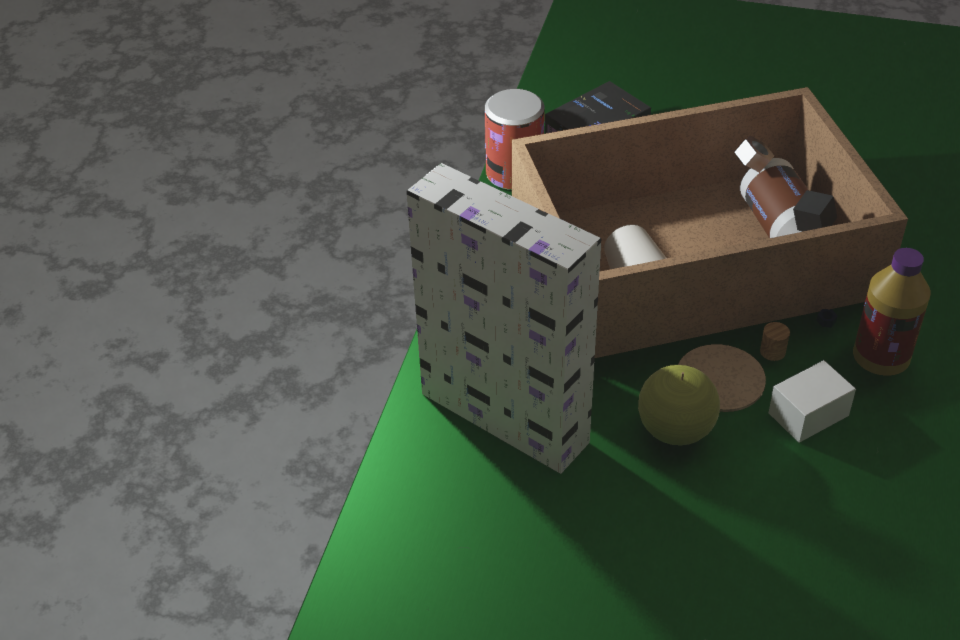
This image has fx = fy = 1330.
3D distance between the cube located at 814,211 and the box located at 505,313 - 0.4 m
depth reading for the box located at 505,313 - 1.3 m
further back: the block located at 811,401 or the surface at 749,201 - the surface at 749,201
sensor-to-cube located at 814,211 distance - 1.5 m
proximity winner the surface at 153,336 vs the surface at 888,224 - the surface at 888,224
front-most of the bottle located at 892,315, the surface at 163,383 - the bottle located at 892,315
